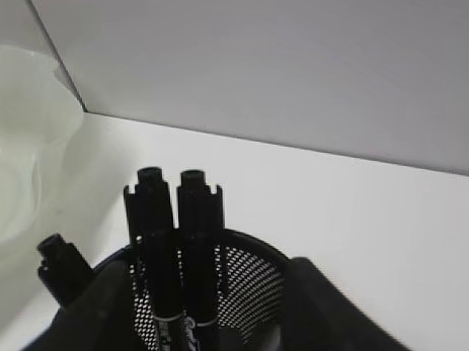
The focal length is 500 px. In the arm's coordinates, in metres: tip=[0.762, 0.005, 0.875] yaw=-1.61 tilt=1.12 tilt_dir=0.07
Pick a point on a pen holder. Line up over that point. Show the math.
Pen holder: at (255, 305)
Going straight down, the gripper lands at: (228, 341)
Offset right in the picture ≈ 0.007 m
Offset up in the picture ≈ 0.017 m
Picture right, in the arm's axes = (cos(yaw), sin(yaw)) = (cos(-1.61), sin(-1.61)) = (-0.039, -0.999)
Picture up, in the arm's axes = (-sin(yaw), cos(yaw)) = (0.999, -0.039)
Move = offset right × picture right + offset up × picture up = 0.007 × (-0.039, -0.999) + 0.017 × (0.999, -0.039) = (0.017, -0.008) m
New position = tip + move = (0.762, 0.005) + (0.017, -0.008) = (0.779, -0.003) m
Distance to move = √(0.017² + (-0.008)²) = 0.019 m
Lined up before the move (within 0.02 m)? 0.019 < 0.02, so yes
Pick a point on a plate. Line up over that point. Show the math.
Plate: at (19, 117)
Going straight down, the gripper lands at: (228, 341)
Offset right in the picture ≈ -0.147 m
Offset up in the picture ≈ 0.199 m
Picture right, in the arm's axes = (cos(yaw), sin(yaw)) = (cos(-1.61), sin(-1.61)) = (-0.039, -0.999)
Picture up, in the arm's axes = (-sin(yaw), cos(yaw)) = (0.999, -0.039)
Move = offset right × picture right + offset up × picture up = -0.147 × (-0.039, -0.999) + 0.199 × (0.999, -0.039) = (0.205, 0.139) m
New position = tip + move = (0.762, 0.005) + (0.205, 0.139) = (0.967, 0.144) m
Distance to move = √(0.205² + 0.139²) = 0.248 m
Lined up before the move (within 0.02 m)? 0.248 ≥ 0.02, so no
